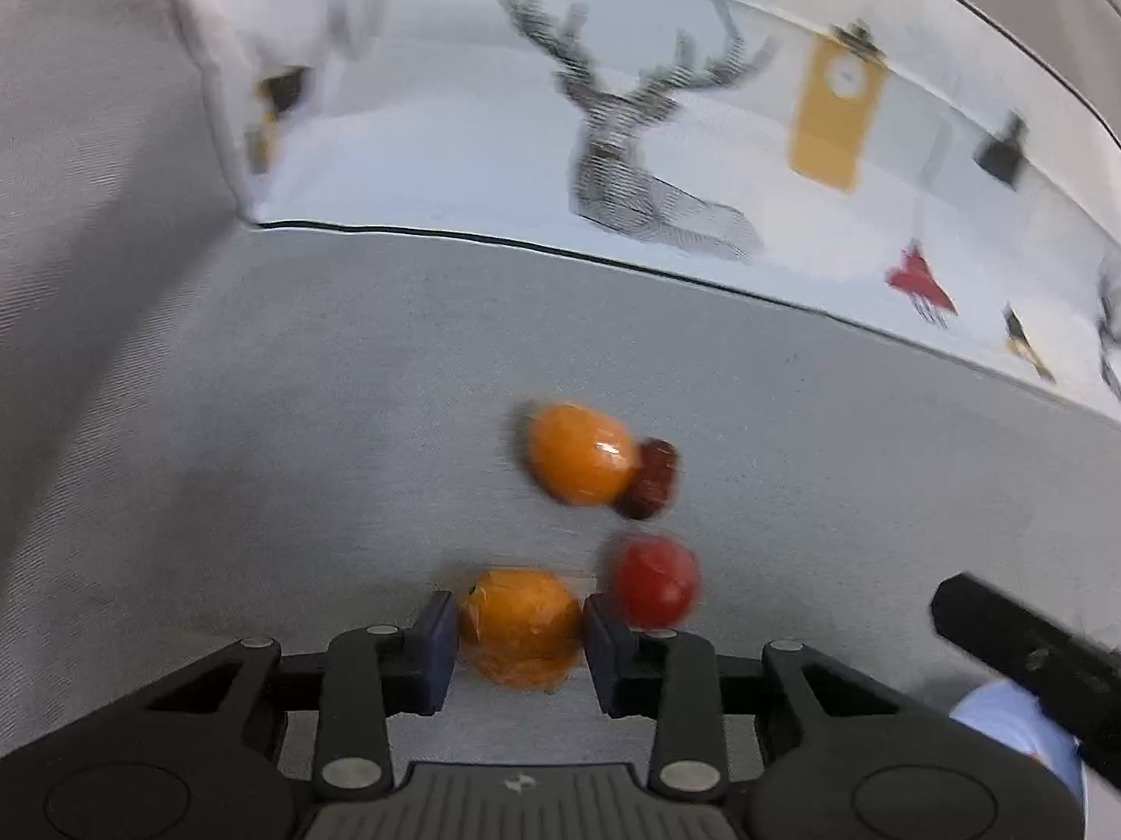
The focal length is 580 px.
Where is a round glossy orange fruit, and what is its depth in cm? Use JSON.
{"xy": [581, 455], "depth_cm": 20.3}
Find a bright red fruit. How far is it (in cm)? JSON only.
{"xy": [655, 570], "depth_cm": 18.9}
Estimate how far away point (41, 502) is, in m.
0.148
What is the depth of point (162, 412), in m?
0.203
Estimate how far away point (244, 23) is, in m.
0.179
